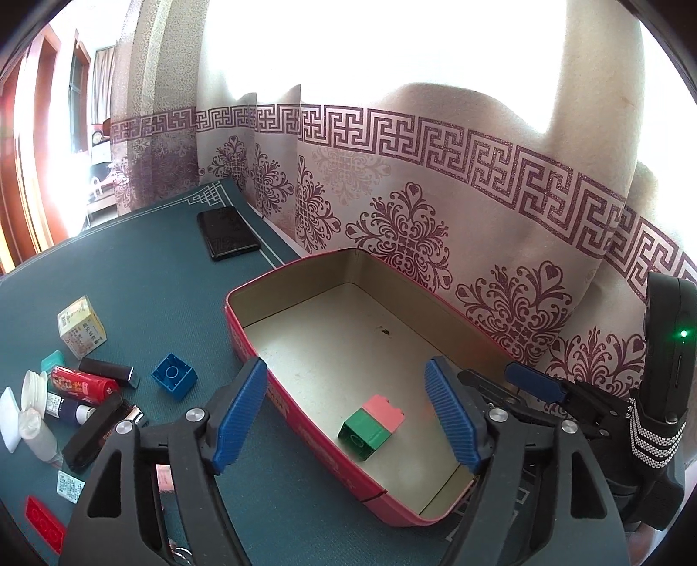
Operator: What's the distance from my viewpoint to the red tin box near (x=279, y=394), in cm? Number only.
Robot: 17.4
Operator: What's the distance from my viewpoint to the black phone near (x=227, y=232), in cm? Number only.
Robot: 39.8
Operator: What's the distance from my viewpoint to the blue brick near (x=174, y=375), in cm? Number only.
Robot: 19.9
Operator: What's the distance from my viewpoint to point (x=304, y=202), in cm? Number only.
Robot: 34.6
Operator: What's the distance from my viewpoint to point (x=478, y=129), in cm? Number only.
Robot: 17.2
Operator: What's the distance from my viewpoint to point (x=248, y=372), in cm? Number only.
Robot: 9.9
